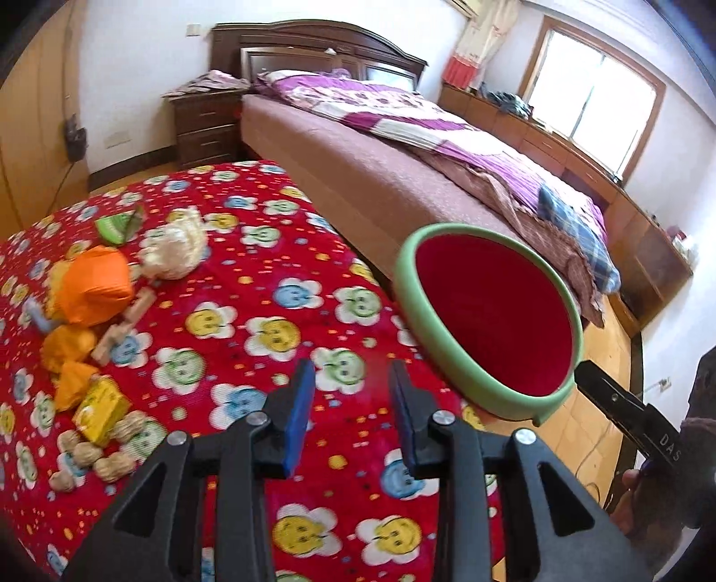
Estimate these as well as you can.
### what is distance of the spot at pixel (291, 361) to the camera
Measure in centimeters.
Around 18.4 cm.

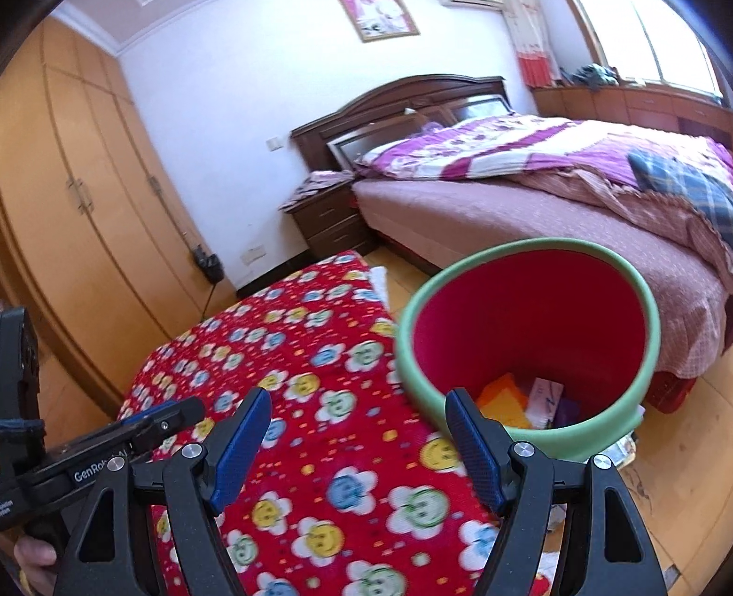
### what is distance of the spot at pixel (256, 377) to the camera
Measure in centimeters.
Around 33.0 cm.

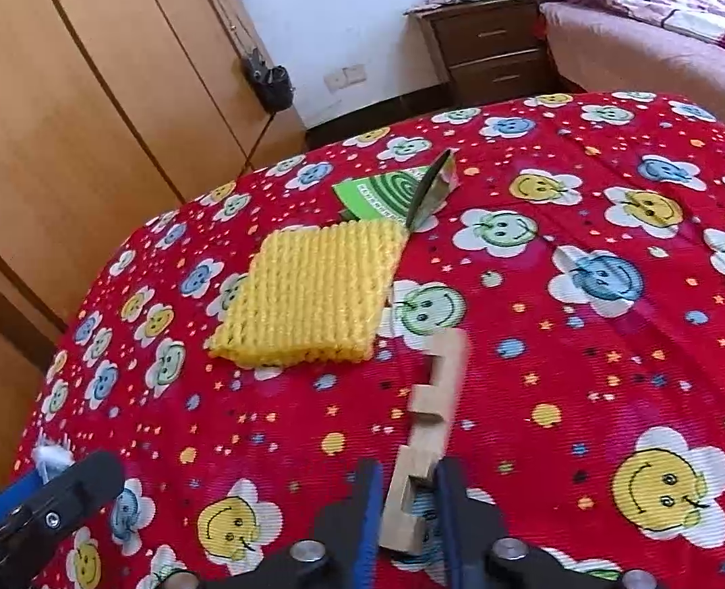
### what is distance of the spot at pixel (145, 168) to the camera
Measure in centimeters.
Around 66.6 cm.

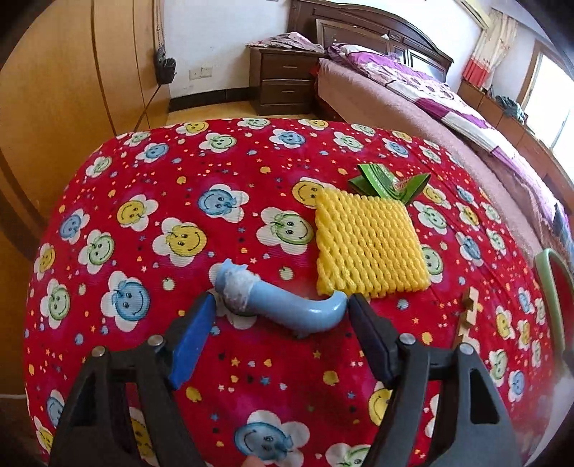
### what is distance of the spot at pixel (400, 239) to the camera
Measure in centimeters.
Around 14.0 cm.

